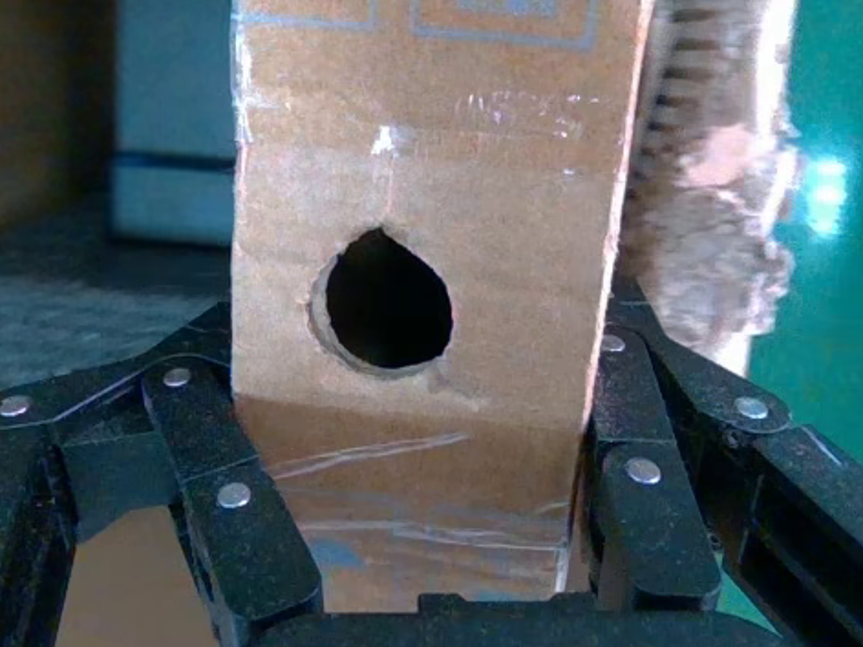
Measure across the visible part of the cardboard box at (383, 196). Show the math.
True size: about 4.4 cm
Edges: (238, 194), (620, 201)
Size in the image = sqrt((620 - 238)^2 + (201 - 194)^2) = 382 px
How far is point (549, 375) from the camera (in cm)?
9.5
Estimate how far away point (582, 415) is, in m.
0.096
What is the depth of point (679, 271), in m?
0.189
